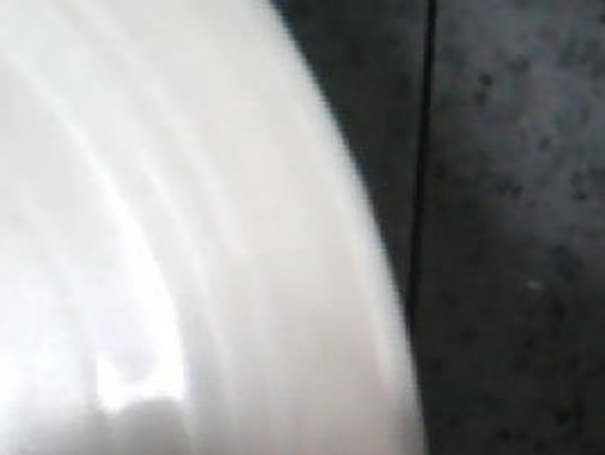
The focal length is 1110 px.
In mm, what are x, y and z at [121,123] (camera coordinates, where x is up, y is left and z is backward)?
(12, 20, -130)

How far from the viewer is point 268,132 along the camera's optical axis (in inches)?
4.39

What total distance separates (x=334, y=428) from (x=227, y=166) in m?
0.03

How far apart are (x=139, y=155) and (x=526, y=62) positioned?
0.152ft

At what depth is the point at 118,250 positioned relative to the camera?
13.5cm

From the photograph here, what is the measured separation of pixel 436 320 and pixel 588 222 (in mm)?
22

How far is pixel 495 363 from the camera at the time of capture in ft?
0.44

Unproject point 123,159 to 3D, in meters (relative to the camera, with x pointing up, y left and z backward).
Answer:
(0.008, 0.020, -0.131)

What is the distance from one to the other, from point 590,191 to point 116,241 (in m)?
0.06

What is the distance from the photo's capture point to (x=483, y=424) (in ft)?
0.44

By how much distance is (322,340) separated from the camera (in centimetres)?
11.5

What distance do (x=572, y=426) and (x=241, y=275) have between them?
45 mm

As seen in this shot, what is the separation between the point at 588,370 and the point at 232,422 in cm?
4.3

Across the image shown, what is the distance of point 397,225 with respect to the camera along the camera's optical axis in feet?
0.44

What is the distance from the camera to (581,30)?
0.13 metres

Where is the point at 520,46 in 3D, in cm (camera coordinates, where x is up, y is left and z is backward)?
(2.1, -2.6, -13.1)

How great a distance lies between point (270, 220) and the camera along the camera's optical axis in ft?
0.38

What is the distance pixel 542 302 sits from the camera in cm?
13.2
